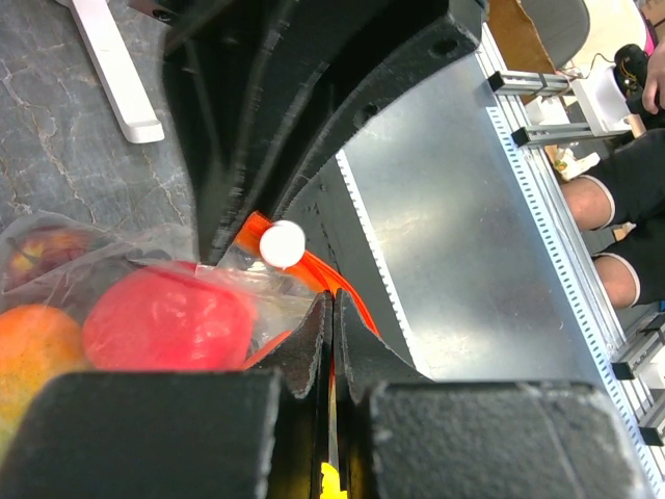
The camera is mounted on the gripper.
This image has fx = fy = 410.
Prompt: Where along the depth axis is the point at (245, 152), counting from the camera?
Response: 13.0 centimetres.

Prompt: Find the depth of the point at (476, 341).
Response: 53.1 centimetres.

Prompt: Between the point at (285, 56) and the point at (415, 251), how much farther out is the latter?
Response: 41.3 centimetres.

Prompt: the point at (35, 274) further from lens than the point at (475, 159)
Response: No.

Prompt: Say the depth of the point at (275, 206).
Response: 15.1 centimetres.

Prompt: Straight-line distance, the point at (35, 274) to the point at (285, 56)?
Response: 29.5 centimetres.

